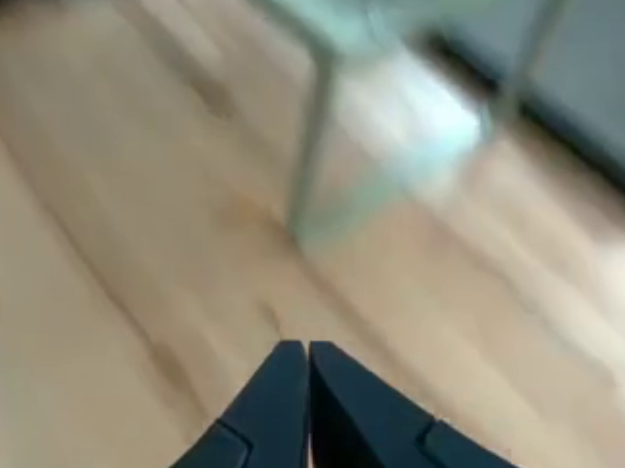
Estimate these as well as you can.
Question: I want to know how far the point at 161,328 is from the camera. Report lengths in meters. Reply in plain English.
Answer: About 0.355 meters from the camera.

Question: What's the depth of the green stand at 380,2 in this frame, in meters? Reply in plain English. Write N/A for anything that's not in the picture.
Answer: Roughly 0.315 meters.

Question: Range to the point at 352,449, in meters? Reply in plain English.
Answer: 0.075 meters.

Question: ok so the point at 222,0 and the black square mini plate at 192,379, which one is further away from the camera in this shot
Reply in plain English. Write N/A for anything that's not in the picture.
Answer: N/A

